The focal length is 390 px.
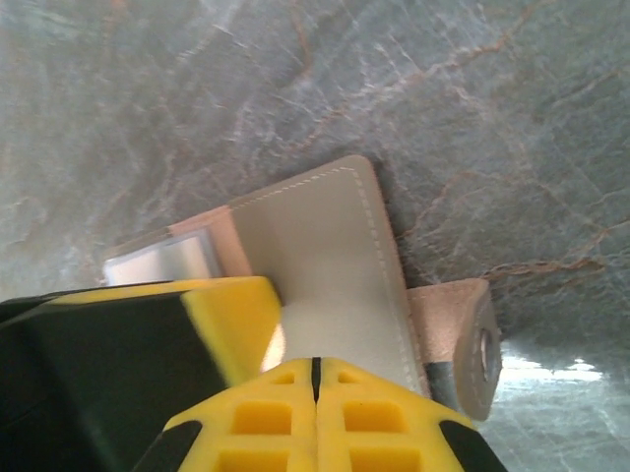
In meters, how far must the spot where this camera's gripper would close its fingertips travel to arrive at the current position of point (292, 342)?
0.046

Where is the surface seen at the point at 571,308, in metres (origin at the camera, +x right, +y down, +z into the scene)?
(0.060, 0.018, 0.091)

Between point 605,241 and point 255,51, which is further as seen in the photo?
point 255,51

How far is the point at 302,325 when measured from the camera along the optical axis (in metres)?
0.135

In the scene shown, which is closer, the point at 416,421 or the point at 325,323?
the point at 416,421

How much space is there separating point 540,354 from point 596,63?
6.8cm

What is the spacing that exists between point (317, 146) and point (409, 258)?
0.145 feet

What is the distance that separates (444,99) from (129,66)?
0.136m

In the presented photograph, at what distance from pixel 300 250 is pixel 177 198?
6.7cm

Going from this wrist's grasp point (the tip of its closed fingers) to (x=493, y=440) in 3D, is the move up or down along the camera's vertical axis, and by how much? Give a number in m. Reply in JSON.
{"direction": "down", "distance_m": 0.024}

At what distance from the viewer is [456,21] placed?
3.57 inches

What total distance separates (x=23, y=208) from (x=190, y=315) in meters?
0.237

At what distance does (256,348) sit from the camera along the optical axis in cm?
11.4

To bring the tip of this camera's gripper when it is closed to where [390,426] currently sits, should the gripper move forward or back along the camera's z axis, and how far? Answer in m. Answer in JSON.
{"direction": "back", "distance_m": 0.021}

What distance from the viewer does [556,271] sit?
0.091 meters

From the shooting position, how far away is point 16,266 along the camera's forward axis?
29.2 centimetres

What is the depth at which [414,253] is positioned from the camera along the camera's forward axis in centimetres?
11.0

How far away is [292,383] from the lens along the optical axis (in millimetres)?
79

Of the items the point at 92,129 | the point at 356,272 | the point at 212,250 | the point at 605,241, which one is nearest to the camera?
the point at 605,241

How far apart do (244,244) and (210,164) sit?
34 millimetres

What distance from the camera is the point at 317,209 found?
124mm

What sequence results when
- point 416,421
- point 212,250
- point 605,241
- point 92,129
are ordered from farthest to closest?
point 92,129 > point 212,250 > point 605,241 > point 416,421

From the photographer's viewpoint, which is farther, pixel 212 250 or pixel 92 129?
pixel 92 129

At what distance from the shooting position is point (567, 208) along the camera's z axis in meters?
0.087

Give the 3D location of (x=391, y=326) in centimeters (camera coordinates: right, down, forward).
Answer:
(2.2, 2.9, 11.8)

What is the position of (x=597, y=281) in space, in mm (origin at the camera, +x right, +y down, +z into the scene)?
(63, 11, 87)

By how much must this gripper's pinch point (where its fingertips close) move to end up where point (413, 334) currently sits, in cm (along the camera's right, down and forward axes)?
(2.8, -0.5, 2.2)
